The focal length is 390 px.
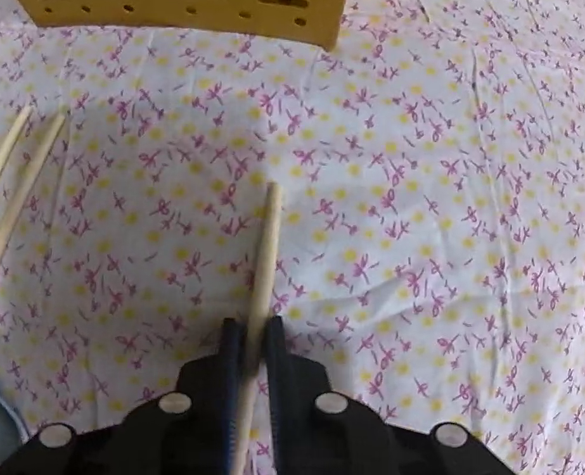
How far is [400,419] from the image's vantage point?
4.86 inches

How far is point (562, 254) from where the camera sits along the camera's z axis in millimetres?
138

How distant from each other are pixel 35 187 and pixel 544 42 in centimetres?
25.9

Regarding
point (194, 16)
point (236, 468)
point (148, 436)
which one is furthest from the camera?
point (194, 16)

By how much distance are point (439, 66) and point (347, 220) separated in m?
0.08

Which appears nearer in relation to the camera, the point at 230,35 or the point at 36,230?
the point at 36,230

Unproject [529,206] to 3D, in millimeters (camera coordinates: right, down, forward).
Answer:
(100, -12, 141)

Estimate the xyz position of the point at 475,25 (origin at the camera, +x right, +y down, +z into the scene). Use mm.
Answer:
(95, -104, 158)

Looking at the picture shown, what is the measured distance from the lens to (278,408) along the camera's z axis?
7.9 cm

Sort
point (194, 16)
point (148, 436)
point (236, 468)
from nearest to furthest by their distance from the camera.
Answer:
point (148, 436) → point (236, 468) → point (194, 16)

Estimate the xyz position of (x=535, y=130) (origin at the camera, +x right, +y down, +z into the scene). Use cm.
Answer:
(11.2, -4.7, 14.9)

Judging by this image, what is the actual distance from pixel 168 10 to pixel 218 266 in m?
0.11

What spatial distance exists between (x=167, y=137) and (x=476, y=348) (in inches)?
5.52

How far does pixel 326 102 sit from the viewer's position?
14.2cm

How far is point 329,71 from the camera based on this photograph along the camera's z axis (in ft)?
0.48

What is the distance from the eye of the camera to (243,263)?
0.13 m

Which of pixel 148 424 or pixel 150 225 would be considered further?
pixel 150 225

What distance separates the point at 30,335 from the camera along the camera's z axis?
0.388 feet

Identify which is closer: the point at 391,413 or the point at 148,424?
the point at 148,424

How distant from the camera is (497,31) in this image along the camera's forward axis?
15.9 centimetres

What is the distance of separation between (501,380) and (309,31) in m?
0.16

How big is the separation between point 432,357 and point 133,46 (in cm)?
17.2

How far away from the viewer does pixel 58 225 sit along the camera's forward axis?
0.13 m
